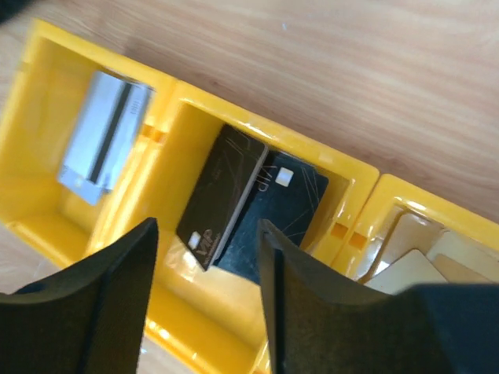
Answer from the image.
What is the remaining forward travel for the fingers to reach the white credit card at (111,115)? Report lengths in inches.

5.3 in from the fingertips.

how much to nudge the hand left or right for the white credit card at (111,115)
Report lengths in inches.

Looks like 3.2 in left.

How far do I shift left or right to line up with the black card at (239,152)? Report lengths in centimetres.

It's 1.8 cm right.

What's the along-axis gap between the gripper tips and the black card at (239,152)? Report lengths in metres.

I'd say 0.082 m.

